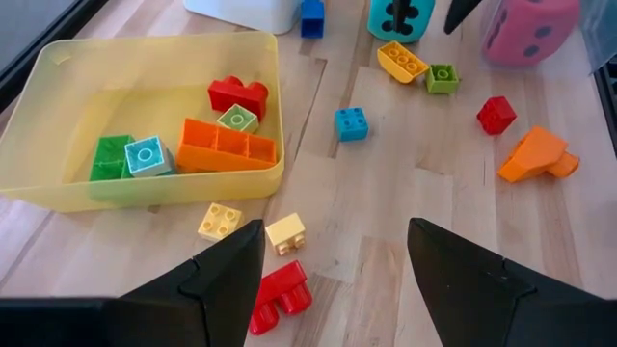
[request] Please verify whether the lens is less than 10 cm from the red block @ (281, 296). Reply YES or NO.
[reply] NO
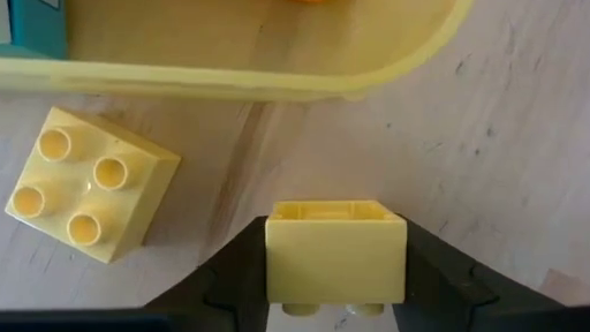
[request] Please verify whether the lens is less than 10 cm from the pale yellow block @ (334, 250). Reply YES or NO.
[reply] YES
